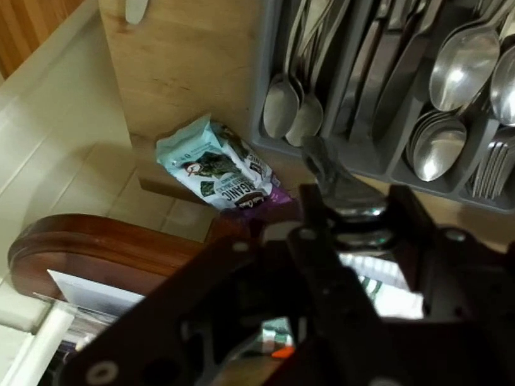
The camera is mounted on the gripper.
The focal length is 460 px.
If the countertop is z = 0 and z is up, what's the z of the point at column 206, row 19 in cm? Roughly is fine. 0
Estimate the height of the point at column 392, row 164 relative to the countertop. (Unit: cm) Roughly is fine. 3
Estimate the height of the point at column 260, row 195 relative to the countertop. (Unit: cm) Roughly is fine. 3
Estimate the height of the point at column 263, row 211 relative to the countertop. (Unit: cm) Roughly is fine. 3
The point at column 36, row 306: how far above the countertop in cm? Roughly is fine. 16
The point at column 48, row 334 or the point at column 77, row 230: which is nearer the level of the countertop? point at column 77, row 230
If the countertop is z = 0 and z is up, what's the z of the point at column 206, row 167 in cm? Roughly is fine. 3
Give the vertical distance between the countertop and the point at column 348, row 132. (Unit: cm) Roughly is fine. 0
